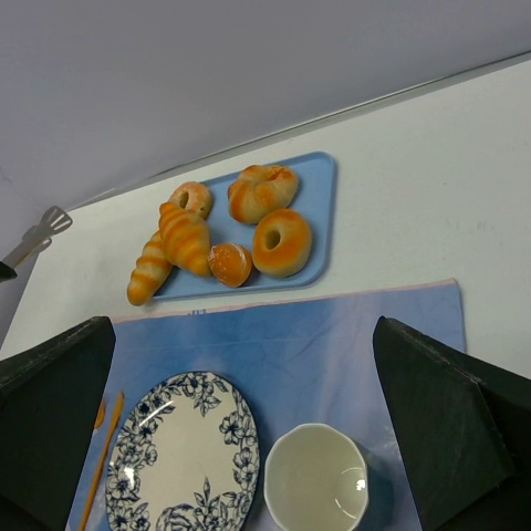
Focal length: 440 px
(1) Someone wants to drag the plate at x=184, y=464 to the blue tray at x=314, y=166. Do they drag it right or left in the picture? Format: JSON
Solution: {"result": "right"}
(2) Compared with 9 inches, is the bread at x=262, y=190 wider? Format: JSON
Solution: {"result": false}
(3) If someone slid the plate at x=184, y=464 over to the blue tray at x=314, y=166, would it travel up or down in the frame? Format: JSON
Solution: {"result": "up"}
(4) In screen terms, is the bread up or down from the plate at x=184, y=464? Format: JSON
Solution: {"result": "up"}
